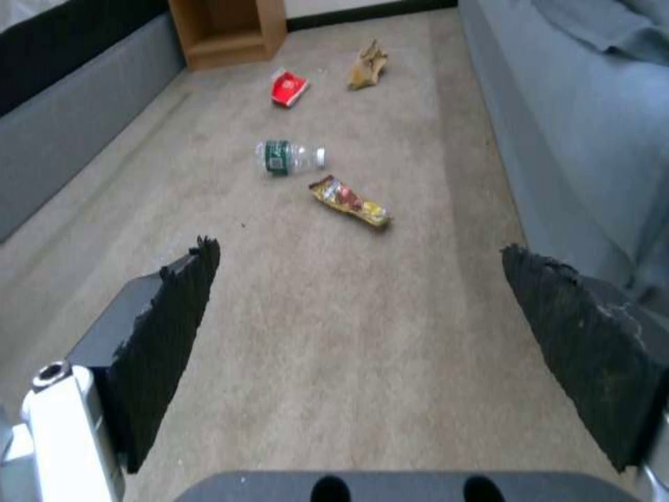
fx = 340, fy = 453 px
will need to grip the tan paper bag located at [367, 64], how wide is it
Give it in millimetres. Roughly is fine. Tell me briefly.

Roughly 92 millimeters.

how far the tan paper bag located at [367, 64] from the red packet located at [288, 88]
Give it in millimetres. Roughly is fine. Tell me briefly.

Straight line: 271 millimeters.

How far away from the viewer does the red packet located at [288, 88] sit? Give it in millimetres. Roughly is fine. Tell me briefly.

Maybe 1135 millimeters.

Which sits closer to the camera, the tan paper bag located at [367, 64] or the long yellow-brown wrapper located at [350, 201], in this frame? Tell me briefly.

Looks like the long yellow-brown wrapper.

